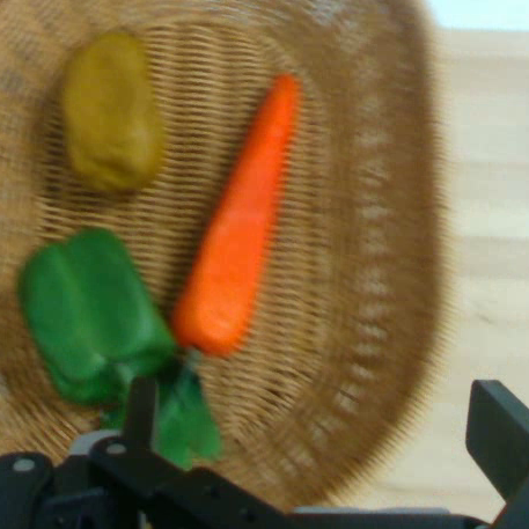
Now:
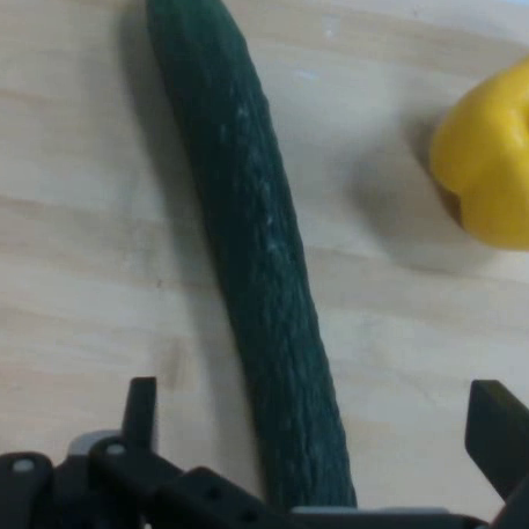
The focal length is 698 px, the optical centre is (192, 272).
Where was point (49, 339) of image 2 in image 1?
out of view
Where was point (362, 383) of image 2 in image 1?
out of view
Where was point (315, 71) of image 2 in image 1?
out of view
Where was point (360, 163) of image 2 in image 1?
out of view
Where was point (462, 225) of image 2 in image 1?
out of view
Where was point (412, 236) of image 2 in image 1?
out of view
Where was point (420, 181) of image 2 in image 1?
out of view
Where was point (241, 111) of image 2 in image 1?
out of view
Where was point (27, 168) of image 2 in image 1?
[523, 215]
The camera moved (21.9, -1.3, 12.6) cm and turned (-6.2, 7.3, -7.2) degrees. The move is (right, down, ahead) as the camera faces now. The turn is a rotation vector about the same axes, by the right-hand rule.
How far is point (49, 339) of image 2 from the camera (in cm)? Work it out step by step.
Match in image 1: out of view, so can't triangulate
Depth by eye ≈ 29.8 cm
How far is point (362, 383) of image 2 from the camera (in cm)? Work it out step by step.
Match in image 1: out of view, so can't triangulate
Depth by eye ≈ 31.4 cm
